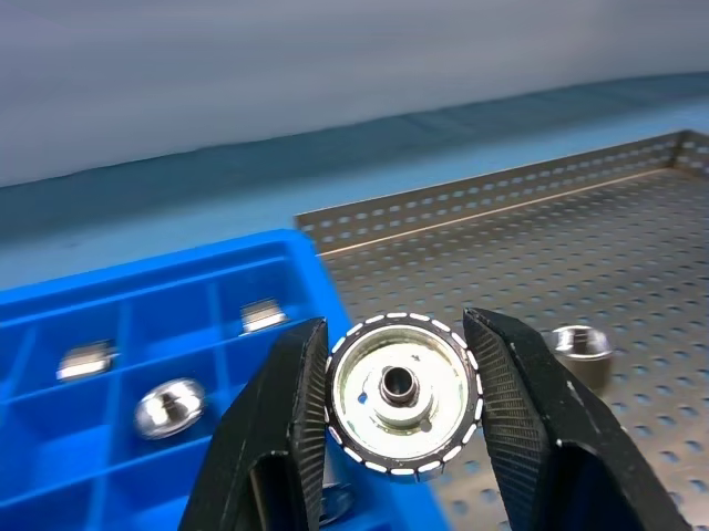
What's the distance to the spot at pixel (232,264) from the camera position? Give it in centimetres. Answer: Roughly 28.9 centimetres
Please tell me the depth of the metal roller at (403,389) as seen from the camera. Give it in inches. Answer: Roughly 3.7 inches
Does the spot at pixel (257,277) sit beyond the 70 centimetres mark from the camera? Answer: No
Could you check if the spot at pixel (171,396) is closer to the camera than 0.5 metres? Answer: Yes
